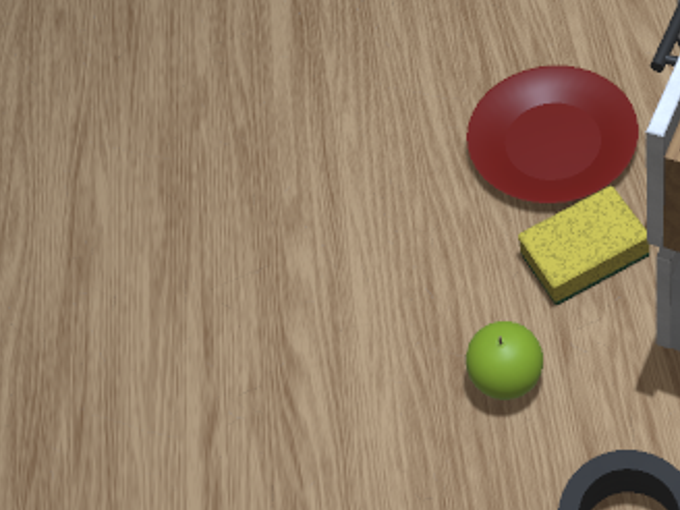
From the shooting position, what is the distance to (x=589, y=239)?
3.637 ft

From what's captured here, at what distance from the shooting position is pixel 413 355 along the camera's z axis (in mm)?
1125

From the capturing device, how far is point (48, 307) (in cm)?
122.9

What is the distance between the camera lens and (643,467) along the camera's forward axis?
38.61 inches

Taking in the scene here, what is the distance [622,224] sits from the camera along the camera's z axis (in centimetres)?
110.9

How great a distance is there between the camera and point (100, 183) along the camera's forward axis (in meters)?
1.296

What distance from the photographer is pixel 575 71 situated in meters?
1.229

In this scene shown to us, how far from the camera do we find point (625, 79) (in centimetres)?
123.5

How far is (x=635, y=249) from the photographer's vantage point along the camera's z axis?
1106mm
